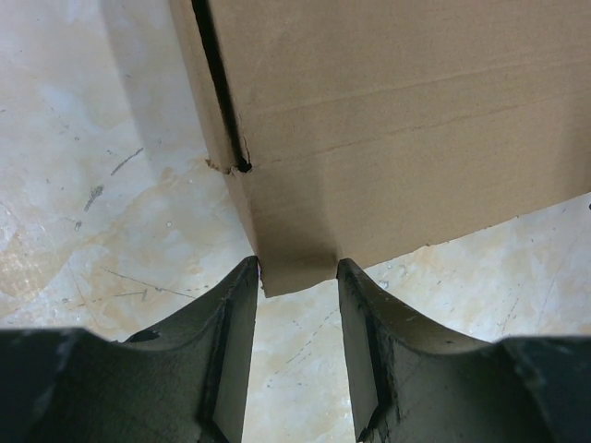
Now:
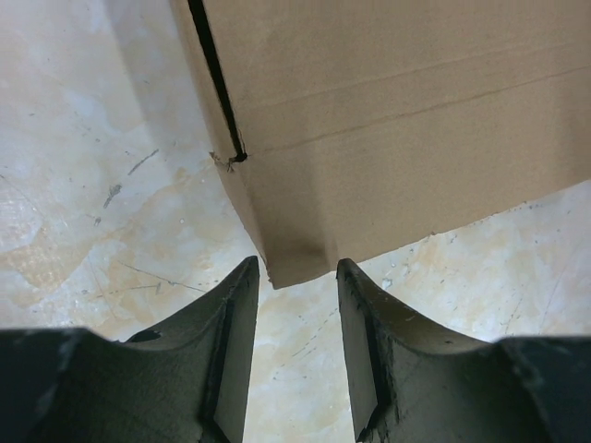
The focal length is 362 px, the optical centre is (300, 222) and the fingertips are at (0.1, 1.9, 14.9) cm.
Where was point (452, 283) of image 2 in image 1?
[449, 284]
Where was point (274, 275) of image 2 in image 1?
[268, 283]
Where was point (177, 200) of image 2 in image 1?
[164, 202]
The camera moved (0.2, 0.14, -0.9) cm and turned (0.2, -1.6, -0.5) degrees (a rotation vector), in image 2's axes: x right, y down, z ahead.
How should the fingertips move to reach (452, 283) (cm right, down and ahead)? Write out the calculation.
Same point in image 1: (449, 284)
Lens distortion: small
Without the rotation = (449, 284) rotated by (-0.2, 1.6, 0.5) degrees = (460, 287)
Disparity in x = 460 - 452 = 8 px, too small to triangulate
Depth by eye ~ 26.8 cm
Right of the camera ~ 11.4 cm
Down from the camera ~ 4.6 cm
From the fingertips = (right, down, depth) - fingertips = (11.4, 4.6, 26.8) - (0.1, 1.9, 14.9) = (11.3, 2.7, 11.9) cm
Between the fingers? no
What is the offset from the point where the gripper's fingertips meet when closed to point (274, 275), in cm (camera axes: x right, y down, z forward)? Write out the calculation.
Same point in image 1: (268, 283)
Lens distortion: small
Without the rotation = (268, 283) rotated by (-0.2, 1.6, 0.5) degrees = (278, 284)
Disparity in y = 284 - 275 = 9 px, too small to triangulate
Depth by eye ~ 15.5 cm
Right of the camera = (x - centre x) * depth / focal length = (274 - 300) * 15.5 / 362 = -1.1 cm
Down from the camera = (y - centre y) * depth / focal length = (275 - 222) * 15.5 / 362 = 2.3 cm
From the fingertips = (right, down, depth) - fingertips = (-1.1, 2.3, 15.5) - (0.1, 1.9, 14.9) = (-1.2, 0.4, 0.6) cm
Between the fingers? yes
